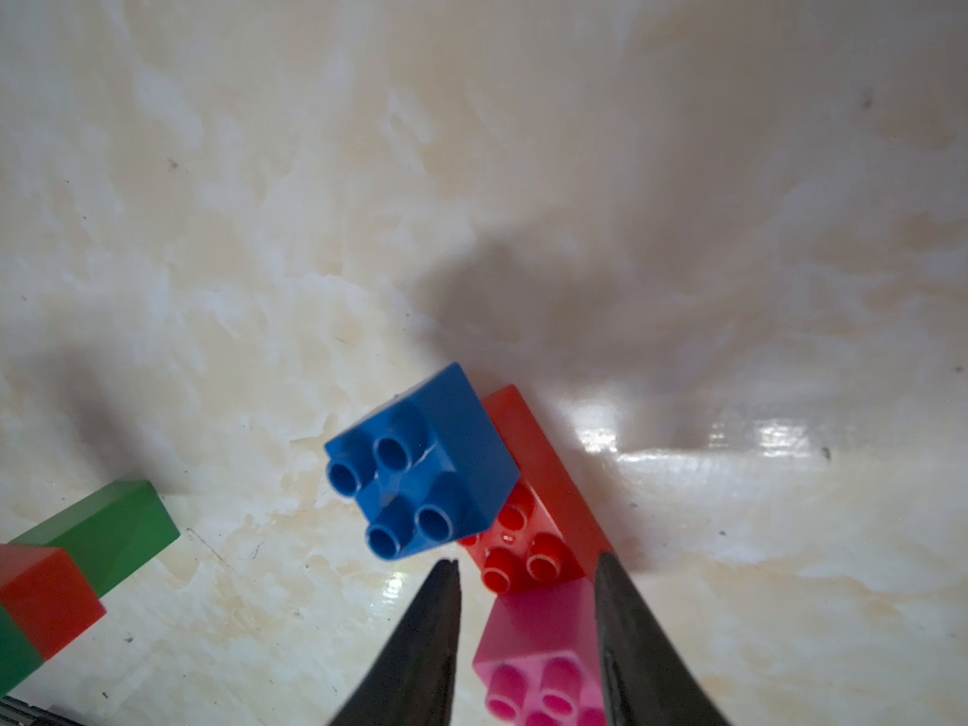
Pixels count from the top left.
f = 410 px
> How about the blue brick @ 425,467, does it exceed 9 centimeters across? Write 1 for yes and 0 for no.
0
